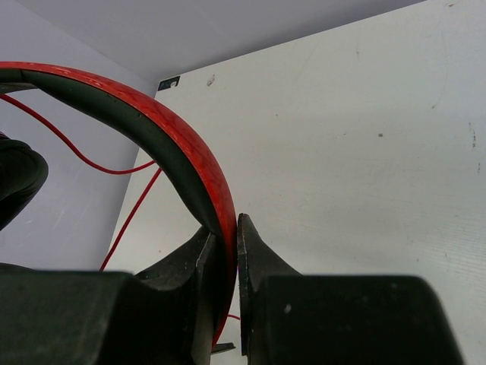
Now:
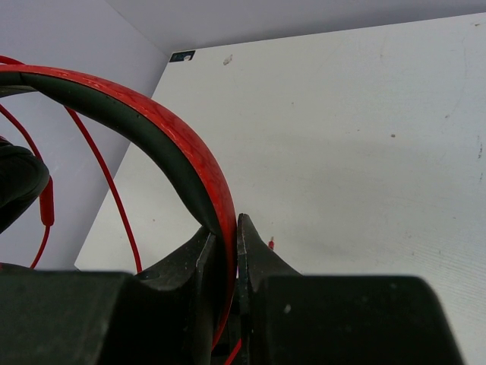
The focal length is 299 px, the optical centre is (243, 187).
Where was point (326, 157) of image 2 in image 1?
[316, 166]
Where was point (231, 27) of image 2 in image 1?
[208, 48]
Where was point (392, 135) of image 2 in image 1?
[380, 135]
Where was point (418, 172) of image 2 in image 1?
[412, 171]
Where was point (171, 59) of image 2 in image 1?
[159, 88]
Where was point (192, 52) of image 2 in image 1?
[177, 78]
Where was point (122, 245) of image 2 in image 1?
hidden
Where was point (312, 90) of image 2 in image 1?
[294, 99]
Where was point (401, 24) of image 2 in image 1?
[373, 17]
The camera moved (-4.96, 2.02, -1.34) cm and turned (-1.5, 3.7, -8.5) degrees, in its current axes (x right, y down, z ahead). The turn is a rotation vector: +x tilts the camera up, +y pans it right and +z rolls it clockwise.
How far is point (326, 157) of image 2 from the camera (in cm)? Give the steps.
Match in image 1: (316, 166)
Lens distortion: small
Without the rotation = (316, 166) rotated by (1.5, -3.7, 8.5) degrees = (299, 168)
Parallax in x = 299 − 326 = -27 px
Pixels from centre = 299 − 243 = 56 px
Depth = (focal length × move right − pixels from centre × move ahead) ÷ parallax = (299 × (-4.96) − 56 × (-1.34)) ÷ (-27) = (-1483.04 − (-75.04)) ÷ (-27) = -1408 ÷ (-27) = 52.1 cm
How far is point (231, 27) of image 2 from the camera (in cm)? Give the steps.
Match in image 1: (208, 48)
Lens distortion: small
Without the rotation = (208, 48) rotated by (1.5, -3.7, 8.5) degrees = (210, 32)
Parallax in x = 210 − 231 = -21 px
Pixels from centre = 210 − 243 = -33 px
Depth = (focal length × move right − pixels from centre × move ahead) ÷ parallax = (299 × (-4.96) − (-33) × (-1.34)) ÷ (-21) = (-1483.04 − 44.22) ÷ (-21) = -1527.26 ÷ (-21) = 72.7 cm
